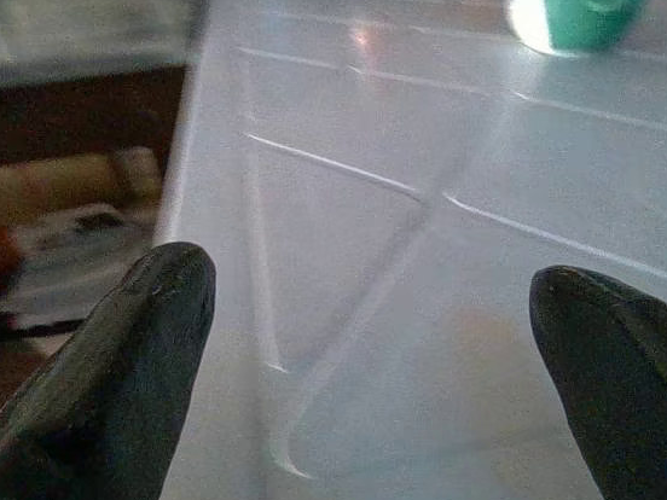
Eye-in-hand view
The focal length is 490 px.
How far is the spot at (138, 367) from where the picture was taken (cm)?
Answer:
6.6 cm
Is the spot at (343, 60) nearer the camera than the spot at (315, 139) is? Return a boolean.
Answer:
False
Tell me how far into the scene the spot at (602, 467) sits, measured from the camera. I need it in cm.
Answer:
7.7 cm
Need the closer of the spot at (329, 65) and the spot at (573, 377) to the camera.
Answer:
The spot at (573, 377)
I'd like the distance from the camera to the spot at (488, 448). I need it in cm.
Answer:
9.9 cm
Roughly how far is the spot at (138, 367) from the spot at (315, 139) in the actual scene (cm)?
Answer:
17.8 cm
